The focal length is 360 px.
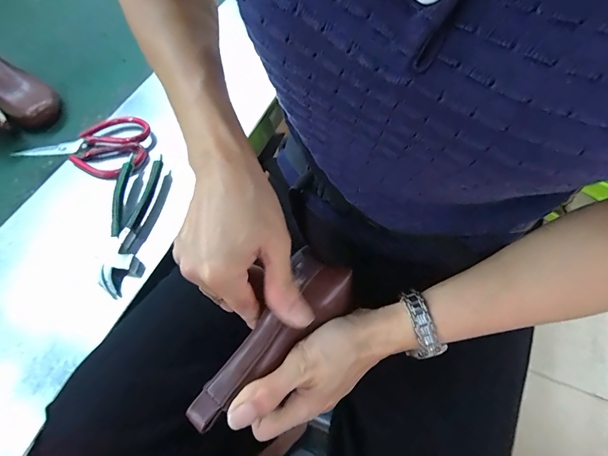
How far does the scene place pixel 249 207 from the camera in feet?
0.752

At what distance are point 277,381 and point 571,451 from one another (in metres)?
1.137

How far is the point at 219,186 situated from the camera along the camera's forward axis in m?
0.232

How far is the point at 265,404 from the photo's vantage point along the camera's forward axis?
234 mm

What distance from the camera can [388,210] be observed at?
272 mm

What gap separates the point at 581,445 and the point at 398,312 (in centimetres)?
108.5

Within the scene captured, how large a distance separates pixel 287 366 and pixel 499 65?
0.215 m

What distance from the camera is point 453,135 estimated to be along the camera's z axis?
152 mm

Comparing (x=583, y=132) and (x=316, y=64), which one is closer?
(x=583, y=132)

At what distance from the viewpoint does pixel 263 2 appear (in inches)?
5.86

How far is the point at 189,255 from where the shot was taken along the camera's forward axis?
0.231 meters

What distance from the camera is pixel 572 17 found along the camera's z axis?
0.379ft

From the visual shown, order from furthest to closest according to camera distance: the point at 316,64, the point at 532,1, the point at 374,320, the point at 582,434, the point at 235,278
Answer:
the point at 582,434, the point at 374,320, the point at 235,278, the point at 316,64, the point at 532,1

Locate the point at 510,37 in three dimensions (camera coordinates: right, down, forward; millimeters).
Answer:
(72, -67, 125)

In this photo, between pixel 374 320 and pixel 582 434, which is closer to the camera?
pixel 374 320

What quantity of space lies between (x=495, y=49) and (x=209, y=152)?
6.82 inches

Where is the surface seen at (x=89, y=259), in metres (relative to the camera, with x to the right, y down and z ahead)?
(-0.305, 0.044, 0.505)

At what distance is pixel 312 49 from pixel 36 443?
1.323 feet

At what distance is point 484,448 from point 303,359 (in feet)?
0.670

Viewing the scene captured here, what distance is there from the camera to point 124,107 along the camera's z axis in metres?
0.568

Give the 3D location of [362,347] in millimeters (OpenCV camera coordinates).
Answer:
(44, 89, 263)

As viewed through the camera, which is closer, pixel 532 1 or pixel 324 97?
pixel 532 1

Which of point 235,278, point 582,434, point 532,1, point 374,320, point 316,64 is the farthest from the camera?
point 582,434
